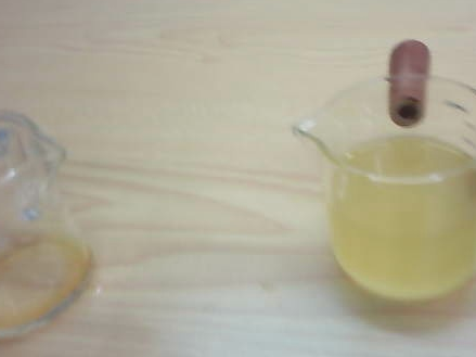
The brown stub handle near (409, 55) is roughly 14 millimeters across.
The liquid near (33, 280) lies at roughly 201 millimeters from the camera.
In this image, the depth of the brown stub handle near (409, 55) is roughly 216 millimeters.
